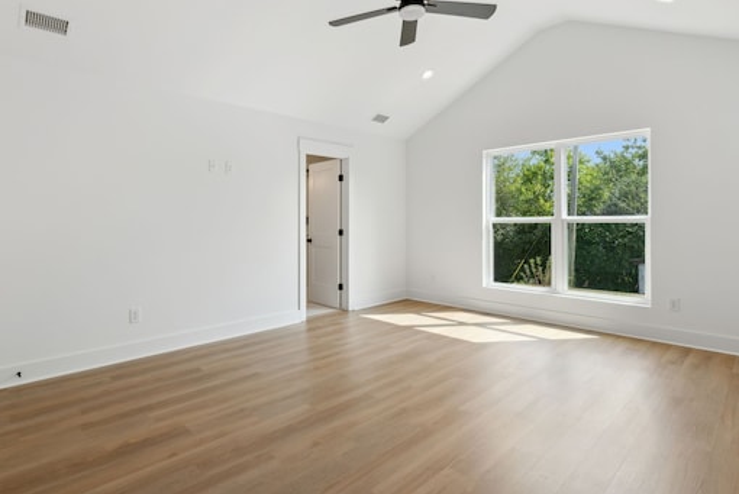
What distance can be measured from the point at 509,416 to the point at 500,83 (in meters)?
4.28

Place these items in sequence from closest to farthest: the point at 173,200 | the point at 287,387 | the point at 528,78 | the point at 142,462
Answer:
1. the point at 142,462
2. the point at 287,387
3. the point at 173,200
4. the point at 528,78

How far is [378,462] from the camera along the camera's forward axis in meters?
2.29

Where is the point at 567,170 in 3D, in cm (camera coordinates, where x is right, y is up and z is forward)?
(237, 94, 527)

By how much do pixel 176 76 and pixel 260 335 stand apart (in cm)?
275

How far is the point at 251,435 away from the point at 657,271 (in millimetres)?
4224

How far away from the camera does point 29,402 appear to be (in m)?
2.93

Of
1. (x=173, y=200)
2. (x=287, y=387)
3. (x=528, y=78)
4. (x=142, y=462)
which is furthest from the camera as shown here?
(x=528, y=78)

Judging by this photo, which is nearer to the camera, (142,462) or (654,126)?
(142,462)

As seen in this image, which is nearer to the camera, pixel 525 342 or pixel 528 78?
pixel 525 342

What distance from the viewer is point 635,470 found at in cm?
227

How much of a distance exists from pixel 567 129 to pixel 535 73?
0.83 m

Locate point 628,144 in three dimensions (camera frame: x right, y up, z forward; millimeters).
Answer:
(2795, 1128, 4758)

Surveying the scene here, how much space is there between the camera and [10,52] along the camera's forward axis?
119 inches

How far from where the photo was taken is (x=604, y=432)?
2.66m

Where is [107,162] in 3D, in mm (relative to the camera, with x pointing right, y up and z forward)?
(-2284, 735, 3589)

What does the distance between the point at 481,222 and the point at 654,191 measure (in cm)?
195

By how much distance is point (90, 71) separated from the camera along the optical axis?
3.42 m

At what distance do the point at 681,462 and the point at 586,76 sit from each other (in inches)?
158

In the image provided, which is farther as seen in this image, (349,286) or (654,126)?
(349,286)

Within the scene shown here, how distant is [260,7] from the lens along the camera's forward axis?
3.43 m

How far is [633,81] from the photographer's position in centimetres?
454

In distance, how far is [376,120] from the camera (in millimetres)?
5750
